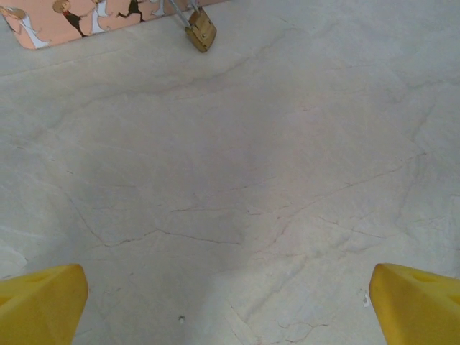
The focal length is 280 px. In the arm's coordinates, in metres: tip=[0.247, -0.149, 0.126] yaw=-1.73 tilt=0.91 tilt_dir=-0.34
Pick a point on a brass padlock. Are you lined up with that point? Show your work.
Brass padlock: at (202, 30)
Spot straight below the gripper: (191, 291)
Offset right in the picture ≈ -0.003 m
Offset up in the picture ≈ 0.214 m
Picture right, in the arm's axes = (cos(yaw), sin(yaw)) = (cos(-1.73), sin(-1.73)) = (-0.159, -0.987)
Picture up, in the arm's axes = (-sin(yaw), cos(yaw)) = (0.987, -0.159)
Move = offset right * picture right + offset up * picture up = -0.003 * (-0.159, -0.987) + 0.214 * (0.987, -0.159) = (0.212, -0.031) m
Goal = tip + move = (0.247, -0.149) + (0.212, -0.031) = (0.459, -0.180) m
Length of the move = sqrt(0.212^2 + (-0.031)^2) = 0.214 m
Lined up (within 0.02 m)? 0.214 >= 0.02, so no
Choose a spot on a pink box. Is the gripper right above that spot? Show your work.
Pink box: at (72, 19)
Spot straight below the gripper: (191, 291)
Offset right in the picture ≈ -0.108 m
Offset up in the picture ≈ 0.200 m
Picture right, in the arm's axes = (cos(yaw), sin(yaw)) = (cos(-1.73), sin(-1.73)) = (-0.159, -0.987)
Picture up, in the arm's axes = (-sin(yaw), cos(yaw)) = (0.987, -0.159)
Move = offset right * picture right + offset up * picture up = -0.108 * (-0.159, -0.987) + 0.200 * (0.987, -0.159) = (0.215, 0.075) m
Goal = tip + move = (0.247, -0.149) + (0.215, 0.075) = (0.462, -0.074) m
Length of the move = sqrt(0.215^2 + 0.075^2) = 0.228 m
Lined up (within 0.02 m)? 0.228 >= 0.02, so no
